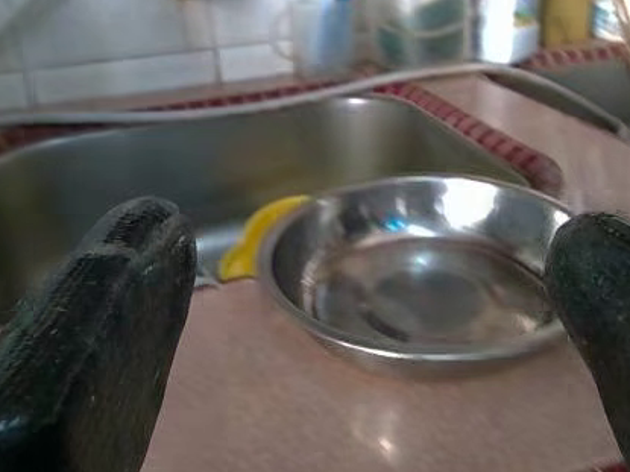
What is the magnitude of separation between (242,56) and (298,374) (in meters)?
0.498

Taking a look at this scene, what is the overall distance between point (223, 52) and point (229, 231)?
0.196 meters

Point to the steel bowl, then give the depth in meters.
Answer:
(409, 269), 0.292 meters

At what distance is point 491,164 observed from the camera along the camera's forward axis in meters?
0.452

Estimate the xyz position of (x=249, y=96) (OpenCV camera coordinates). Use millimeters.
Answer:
(-66, -142, 611)

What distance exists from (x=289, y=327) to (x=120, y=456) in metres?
0.194

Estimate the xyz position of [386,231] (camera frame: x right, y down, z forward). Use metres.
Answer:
(0.035, -0.003, 0.301)

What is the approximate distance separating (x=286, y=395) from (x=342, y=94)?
0.429 m

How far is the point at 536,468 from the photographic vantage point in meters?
0.193

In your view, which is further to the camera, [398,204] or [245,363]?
[398,204]

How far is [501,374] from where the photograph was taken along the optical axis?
231 millimetres

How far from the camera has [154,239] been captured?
0.088 meters

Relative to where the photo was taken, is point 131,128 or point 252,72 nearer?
point 131,128

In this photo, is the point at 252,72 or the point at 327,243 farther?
the point at 252,72

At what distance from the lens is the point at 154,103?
1.999 ft

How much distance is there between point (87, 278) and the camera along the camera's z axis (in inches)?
2.89

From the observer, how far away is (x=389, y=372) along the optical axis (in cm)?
22.5

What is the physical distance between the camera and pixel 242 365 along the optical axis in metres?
0.248
